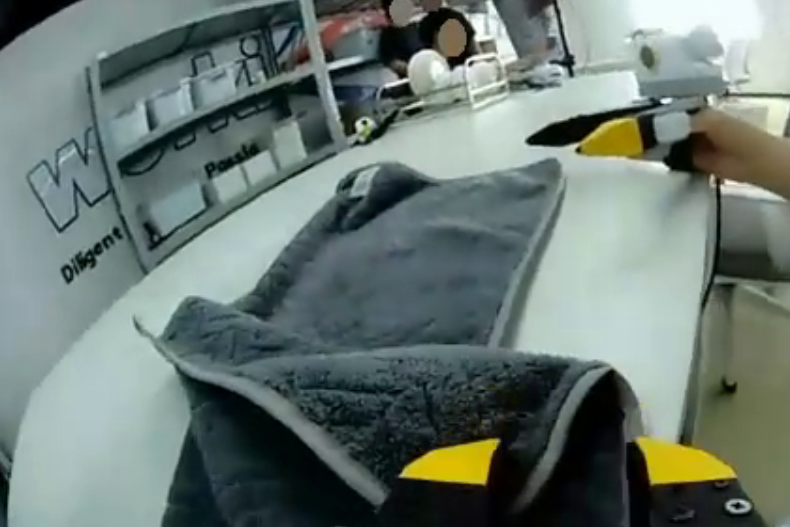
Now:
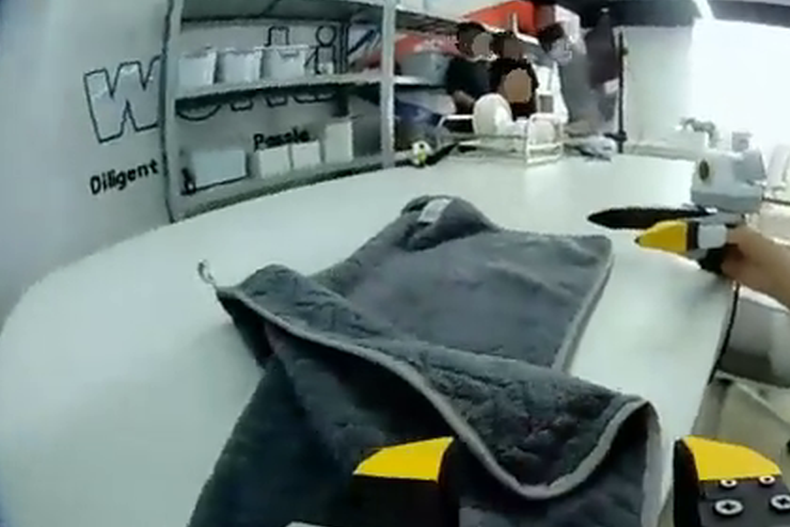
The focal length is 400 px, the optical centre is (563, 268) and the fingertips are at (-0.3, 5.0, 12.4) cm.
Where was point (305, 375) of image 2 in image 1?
[202, 425]
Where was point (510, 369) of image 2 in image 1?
[415, 364]
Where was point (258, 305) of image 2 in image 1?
[170, 351]
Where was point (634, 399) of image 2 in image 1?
[594, 367]
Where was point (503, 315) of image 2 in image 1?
[439, 279]
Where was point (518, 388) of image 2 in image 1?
[417, 393]
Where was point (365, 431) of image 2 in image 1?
[252, 485]
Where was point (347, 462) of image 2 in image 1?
[239, 524]
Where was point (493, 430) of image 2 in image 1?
[388, 460]
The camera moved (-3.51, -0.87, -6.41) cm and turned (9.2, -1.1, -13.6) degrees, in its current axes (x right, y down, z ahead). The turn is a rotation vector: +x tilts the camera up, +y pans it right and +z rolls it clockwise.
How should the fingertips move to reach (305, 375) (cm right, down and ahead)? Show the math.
In image 1: (202, 425)
Lens distortion: too large to triangulate
Depth by eye ≈ 16.9 cm
Right of the camera ≈ -13.3 cm
Down from the camera ≈ 5.5 cm
From the fingertips = (right, down, depth) - fingertips = (-13.3, 5.5, 16.9) - (-0.3, 5.0, 12.4) = (-13.0, 0.5, 4.5) cm
Between the fingers? no
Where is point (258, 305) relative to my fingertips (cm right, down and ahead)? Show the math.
In image 1: (170, 351)
Lens distortion: too large to triangulate
Depth by eye ≈ 21.0 cm
Right of the camera ≈ -20.5 cm
Down from the camera ≈ 2.5 cm
From the fingertips = (right, down, depth) - fingertips = (-20.5, 2.5, 21.0) - (-0.3, 5.0, 12.4) = (-20.2, -2.5, 8.6) cm
Between the fingers? no
